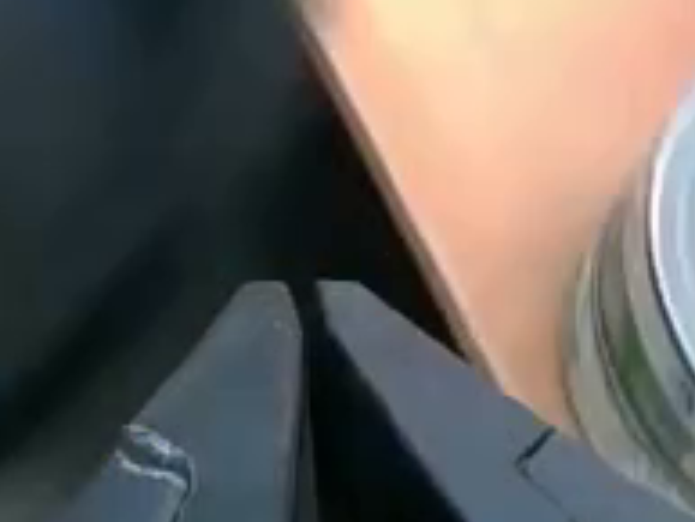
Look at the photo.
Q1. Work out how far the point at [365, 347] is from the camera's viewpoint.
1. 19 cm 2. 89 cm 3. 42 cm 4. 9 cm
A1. 4. 9 cm

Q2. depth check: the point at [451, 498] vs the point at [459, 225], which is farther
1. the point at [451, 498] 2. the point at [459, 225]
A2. 2. the point at [459, 225]

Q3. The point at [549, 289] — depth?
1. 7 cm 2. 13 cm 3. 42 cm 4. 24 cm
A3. 4. 24 cm

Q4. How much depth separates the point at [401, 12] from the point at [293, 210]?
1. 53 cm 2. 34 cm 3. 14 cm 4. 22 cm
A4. 3. 14 cm

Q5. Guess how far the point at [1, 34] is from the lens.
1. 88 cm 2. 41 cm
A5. 2. 41 cm

